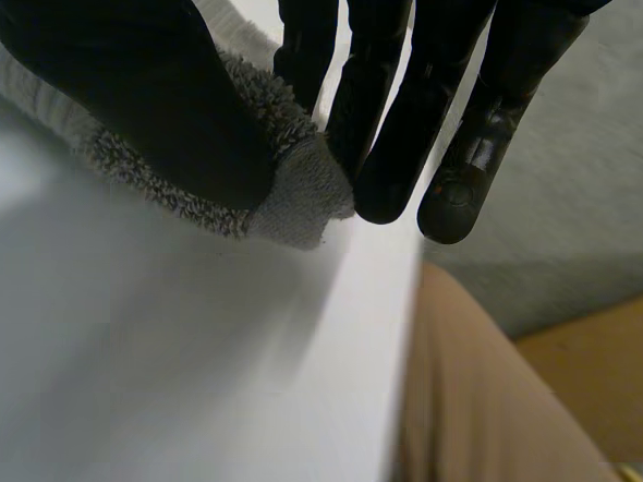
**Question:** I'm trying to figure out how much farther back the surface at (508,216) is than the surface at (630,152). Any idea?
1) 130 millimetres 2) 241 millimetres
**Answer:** 1

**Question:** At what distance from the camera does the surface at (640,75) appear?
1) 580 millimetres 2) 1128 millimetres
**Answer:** 1

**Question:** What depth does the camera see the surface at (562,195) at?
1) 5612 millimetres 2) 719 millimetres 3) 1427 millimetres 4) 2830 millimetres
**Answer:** 2

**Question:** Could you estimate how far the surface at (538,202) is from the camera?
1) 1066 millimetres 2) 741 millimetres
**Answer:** 2

